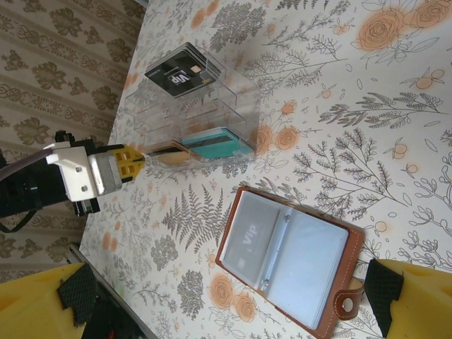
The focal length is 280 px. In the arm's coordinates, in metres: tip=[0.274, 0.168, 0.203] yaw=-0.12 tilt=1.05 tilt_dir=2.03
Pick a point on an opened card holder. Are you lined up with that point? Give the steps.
Opened card holder: at (289, 258)
Spot straight below the gripper: (391, 272)
Gap right in the image ≈ -0.087 m
Gap up in the image ≈ 0.016 m
Image right, in the arm's axes = (cos(yaw), sin(yaw)) = (cos(-0.12), sin(-0.12)) = (0.993, -0.120)
Image up, in the arm's axes = (-sin(yaw), cos(yaw)) = (0.120, 0.993)
Move = gap right · image right + gap up · image up = -0.087 · (0.993, -0.120) + 0.016 · (0.120, 0.993) = (-0.084, 0.026) m
Target = tip + move = (0.274, 0.168) + (-0.084, 0.026) = (0.190, 0.194) m
Length of the move = √((-0.084)² + 0.026²) = 0.088 m
Lined up (within 0.02 m)? 0.088 ≥ 0.02, so no
